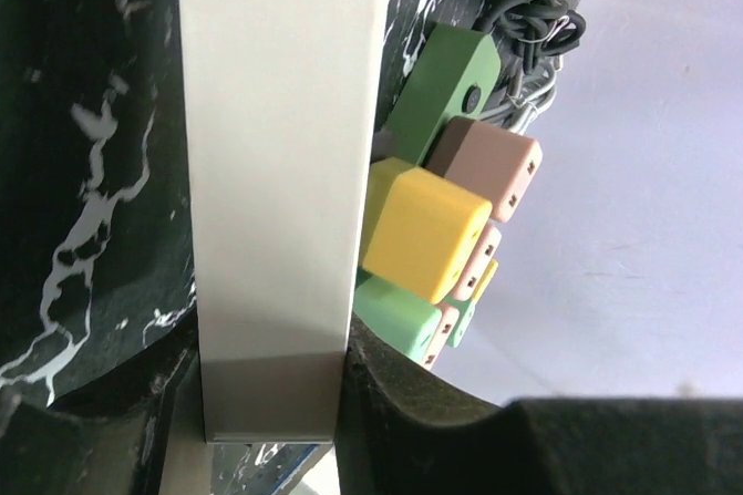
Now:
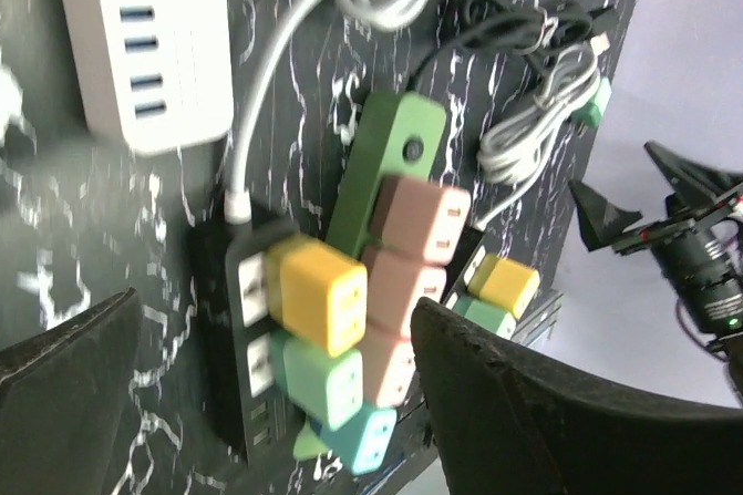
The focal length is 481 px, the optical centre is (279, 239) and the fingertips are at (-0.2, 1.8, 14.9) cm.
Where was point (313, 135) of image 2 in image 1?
[389, 53]
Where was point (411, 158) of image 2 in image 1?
[468, 109]
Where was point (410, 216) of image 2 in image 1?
[480, 163]
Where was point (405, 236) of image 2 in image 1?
[472, 185]
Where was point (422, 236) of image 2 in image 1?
[500, 190]
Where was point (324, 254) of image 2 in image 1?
[445, 184]
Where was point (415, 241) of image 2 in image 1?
[489, 193]
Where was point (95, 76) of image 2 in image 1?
out of view
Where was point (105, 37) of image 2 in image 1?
out of view
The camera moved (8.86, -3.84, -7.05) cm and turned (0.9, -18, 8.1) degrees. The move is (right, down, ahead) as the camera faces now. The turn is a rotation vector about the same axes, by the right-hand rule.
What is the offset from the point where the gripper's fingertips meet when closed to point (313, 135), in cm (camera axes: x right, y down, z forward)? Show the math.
In image 1: (389, 53)
Lens distortion: small
Corrected for the turn = (389, 53) rotated by (-0.9, 18, -8.1) degrees = (532, 12)
Parallax in x = 532 − 313 = 219 px
Pixels from centre = 532 − 279 = 253 px
Depth = (focal length × move right − pixels from centre × move ahead) ÷ parallax = (481 × 8.86 − 253 × (-7.05)) ÷ 219 = (4261.66 − (-1783.65)) ÷ 219 = 6045.31 ÷ 219 = 27.6 cm
Right of the camera = (x − centre x) × depth ÷ focal length = (313 − 279) × 27.6 ÷ 481 = 2.0 cm
Down from the camera = (y − centre y) × depth ÷ focal length = (135 − 239) × 27.6 ÷ 481 = -6.0 cm
From the fingertips = (right, down, depth) − fingertips = (2.0, -6.0, 27.6) − (-0.2, 1.8, 14.9) = (2.2, -7.8, 12.7) cm
If I closed now, would that point be between the fingertips? no
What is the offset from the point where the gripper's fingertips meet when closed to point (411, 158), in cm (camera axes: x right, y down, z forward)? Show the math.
In image 1: (468, 109)
Lens distortion: small
Corrected for the turn = (468, 109) rotated by (-0.9, 18, -8.1) degrees = (646, 50)
Parallax in x = 646 − 411 = 235 px
Pixels from centre = 646 − 279 = 367 px
Depth = (focal length × move right − pixels from centre × move ahead) ÷ parallax = (481 × 8.86 − 367 × (-7.05)) ÷ 235 = (4261.66 − (-2587.35)) ÷ 235 = 6849.01 ÷ 235 = 29.1 cm
Right of the camera = (x − centre x) × depth ÷ focal length = (411 − 279) × 29.1 ÷ 481 = 8.0 cm
Down from the camera = (y − centre y) × depth ÷ focal length = (158 − 239) × 29.1 ÷ 481 = -4.9 cm
From the fingertips = (right, down, depth) − fingertips = (8.0, -4.9, 29.1) − (-0.2, 1.8, 14.9) = (8.2, -6.7, 14.2) cm
If I closed now, would that point be between the fingertips? no
